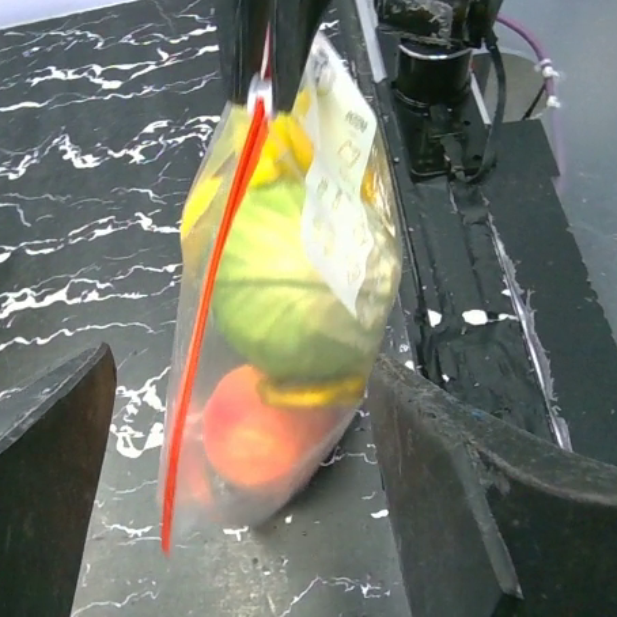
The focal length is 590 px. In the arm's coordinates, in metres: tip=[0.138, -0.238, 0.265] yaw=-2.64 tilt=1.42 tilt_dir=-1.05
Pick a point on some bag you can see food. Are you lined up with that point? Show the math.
Bag you can see food: pixel (291, 253)
Spot straight below the gripper: (301, 539)
Error right in the image ≈ 0.011 m
Error up in the image ≈ 0.067 m
Image right, in the arm's axes = (cos(yaw), sin(yaw)) = (cos(-2.64), sin(-2.64)) = (-0.877, -0.481)
Image up, in the arm's axes = (-sin(yaw), cos(yaw)) = (0.481, -0.877)
Move = error right × image right + error up × image up = 0.011 × (-0.877, -0.481) + 0.067 × (0.481, -0.877) = (0.023, -0.064) m
Target = tip + move = (0.138, -0.238) + (0.023, -0.064) = (0.161, -0.302) m
Length of the move = √(0.023² + (-0.064)²) = 0.068 m
Lined up (within 0.02 m)? 0.068 ≥ 0.02, so no
